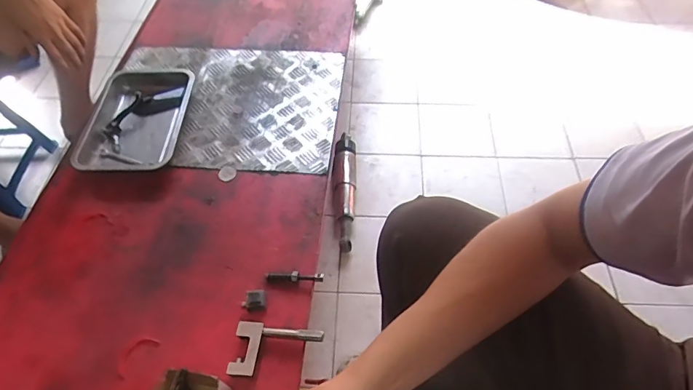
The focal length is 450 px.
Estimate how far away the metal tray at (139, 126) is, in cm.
103.8
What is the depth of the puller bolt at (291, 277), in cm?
81.1
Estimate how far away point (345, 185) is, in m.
1.106
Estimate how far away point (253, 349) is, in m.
0.713
